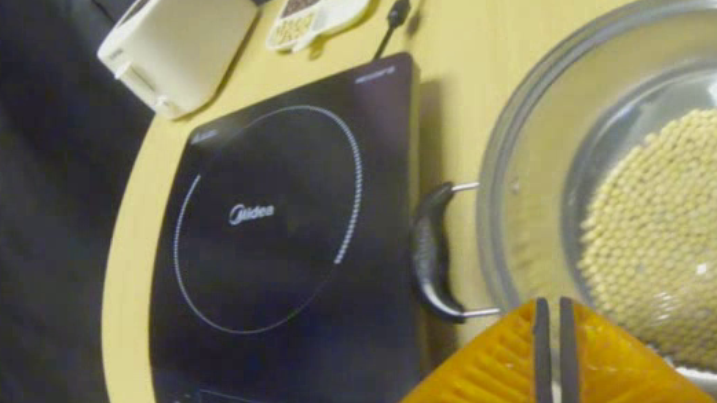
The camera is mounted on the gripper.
Question: depth from camera for the surface at x=270, y=158
(in centimetres) Round it.
Answer: approx. 35 centimeters

Question: Seen from the camera, which is farther off, the surface at x=267, y=117 or the surface at x=436, y=292?
Answer: the surface at x=267, y=117

Question: Checking: how far is the surface at x=322, y=123 from my camera right now? (in centimetres) Round it.
Answer: approx. 33 centimeters

Question: How far does the surface at x=427, y=107 sit from the surface at x=310, y=33? (in centimetres) Round it.
Answer: approx. 22 centimeters

Question: what depth is the surface at x=196, y=91 at
(in centimetres) Round it.
Answer: approx. 53 centimeters

